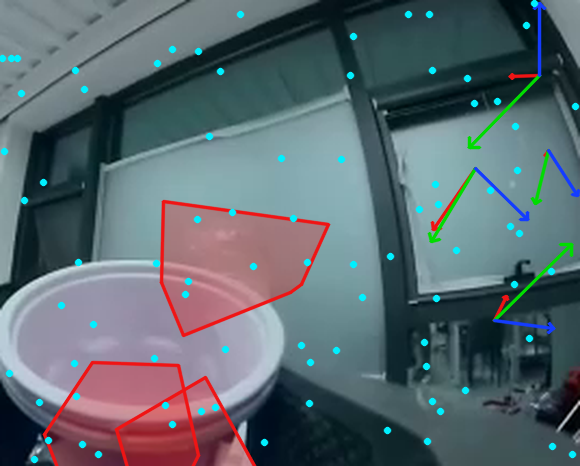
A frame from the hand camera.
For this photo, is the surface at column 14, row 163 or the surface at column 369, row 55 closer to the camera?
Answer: the surface at column 369, row 55
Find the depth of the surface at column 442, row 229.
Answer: approx. 1.33 m
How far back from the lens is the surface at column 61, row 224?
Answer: approx. 1.99 m
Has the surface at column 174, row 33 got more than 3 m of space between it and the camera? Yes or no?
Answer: no
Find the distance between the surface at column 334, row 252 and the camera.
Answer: approx. 1.44 m
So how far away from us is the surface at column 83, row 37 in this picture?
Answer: approx. 1.62 m
